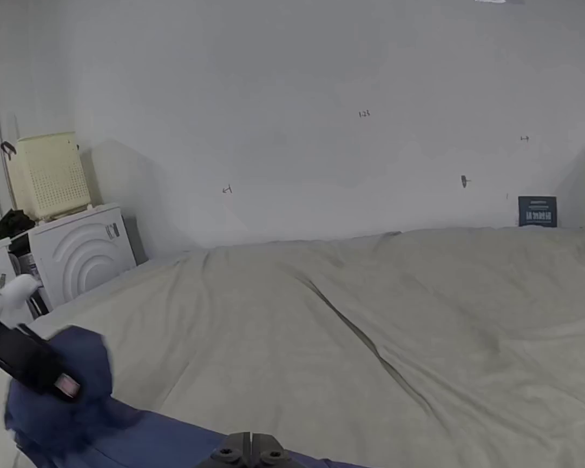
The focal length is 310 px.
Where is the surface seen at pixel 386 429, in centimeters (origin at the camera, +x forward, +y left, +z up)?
(27.1, -10.7, -19.8)

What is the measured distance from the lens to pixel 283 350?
0.447 m

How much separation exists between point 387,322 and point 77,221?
1.344 m

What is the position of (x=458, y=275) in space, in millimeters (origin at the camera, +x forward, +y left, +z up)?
(616, -364, -74)

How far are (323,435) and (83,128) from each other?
2.046 meters

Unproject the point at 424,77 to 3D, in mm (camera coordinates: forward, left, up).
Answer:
(1015, -493, 598)

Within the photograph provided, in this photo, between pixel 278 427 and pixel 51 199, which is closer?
pixel 278 427

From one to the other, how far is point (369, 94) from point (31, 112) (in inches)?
88.73

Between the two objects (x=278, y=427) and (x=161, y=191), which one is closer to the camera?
(x=278, y=427)

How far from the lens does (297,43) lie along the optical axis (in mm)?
1119

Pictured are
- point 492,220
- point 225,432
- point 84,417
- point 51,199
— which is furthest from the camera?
point 51,199

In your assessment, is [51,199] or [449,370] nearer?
[449,370]

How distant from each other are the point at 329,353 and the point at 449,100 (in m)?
1.040

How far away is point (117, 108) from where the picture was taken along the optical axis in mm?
1452

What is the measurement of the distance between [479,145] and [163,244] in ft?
5.076

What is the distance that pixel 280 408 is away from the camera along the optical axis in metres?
0.325

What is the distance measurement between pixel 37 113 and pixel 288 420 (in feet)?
8.479

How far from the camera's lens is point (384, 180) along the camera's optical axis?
3.774ft

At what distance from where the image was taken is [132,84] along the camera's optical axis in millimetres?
1389

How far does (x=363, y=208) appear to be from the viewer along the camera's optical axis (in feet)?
3.937

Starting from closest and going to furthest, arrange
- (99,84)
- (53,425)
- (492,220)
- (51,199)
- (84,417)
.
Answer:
(53,425) → (84,417) → (492,220) → (51,199) → (99,84)

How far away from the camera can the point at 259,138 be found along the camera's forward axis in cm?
126.7

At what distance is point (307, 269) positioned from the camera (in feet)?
2.613
